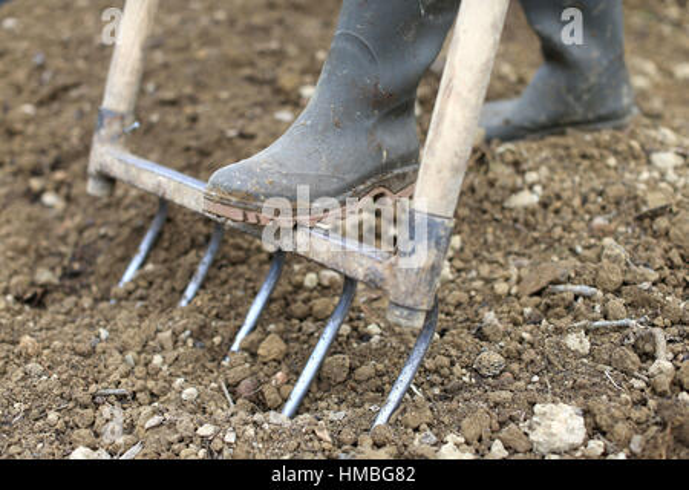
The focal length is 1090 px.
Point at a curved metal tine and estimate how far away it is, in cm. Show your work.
Location: (320, 349)
Opposite edges: (287, 415), (354, 280)
Size in pixels = sqrt((354 - 287)^2 + (415 - 280)^2) = 151 px
Real size ≈ 18.3 cm
Depth = focal length * real size / size in pixels = 1090 * 18.3 / 151 = 132.1 cm
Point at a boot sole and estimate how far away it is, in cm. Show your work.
Location: (360, 192)
Opposite edges: (207, 213), (414, 186)
Size in pixels = sqrt((414 - 207)^2 + (213 - 186)^2) = 209 px
Real size ≈ 24.9 cm
Depth = focal length * real size / size in pixels = 1090 * 24.9 / 209 = 129.9 cm
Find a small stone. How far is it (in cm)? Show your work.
Location: (556, 427)
Opposite edges: (528, 431), (584, 426)
Size in pixels = sqrt((584 - 528)^2 + (431 - 426)^2) = 56 px
Real size ≈ 6.1 cm
Depth = focal length * real size / size in pixels = 1090 * 6.1 / 56 = 118.7 cm
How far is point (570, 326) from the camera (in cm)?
135.7
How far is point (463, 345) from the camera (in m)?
1.363
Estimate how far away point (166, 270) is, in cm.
158.4
